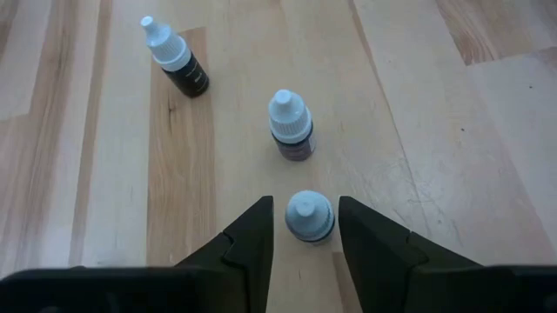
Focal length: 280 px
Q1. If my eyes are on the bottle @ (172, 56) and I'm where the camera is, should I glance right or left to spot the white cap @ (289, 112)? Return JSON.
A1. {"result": "right"}

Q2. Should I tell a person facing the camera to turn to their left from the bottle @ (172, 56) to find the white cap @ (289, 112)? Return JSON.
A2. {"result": "yes"}

